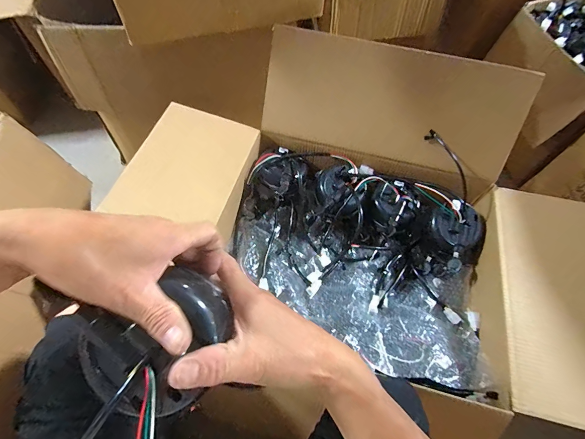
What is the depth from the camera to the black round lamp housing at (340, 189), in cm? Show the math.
Edge pixels: (334, 165), (334, 214)
True size across the view: about 10.4 cm
Size in the image = 214 - 165 = 49 px
Focal length: about 320 px
Distance = focal length * true size / size in the image = 320 * 10.4 / 49 = 67.9 cm
